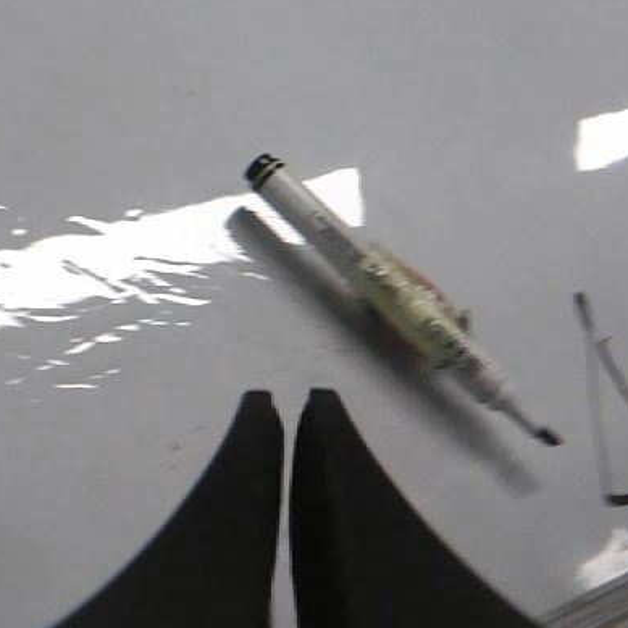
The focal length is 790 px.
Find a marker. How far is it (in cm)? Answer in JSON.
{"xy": [402, 294], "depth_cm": 27.0}
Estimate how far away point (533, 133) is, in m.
0.36
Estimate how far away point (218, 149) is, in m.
0.30
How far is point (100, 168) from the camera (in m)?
0.29
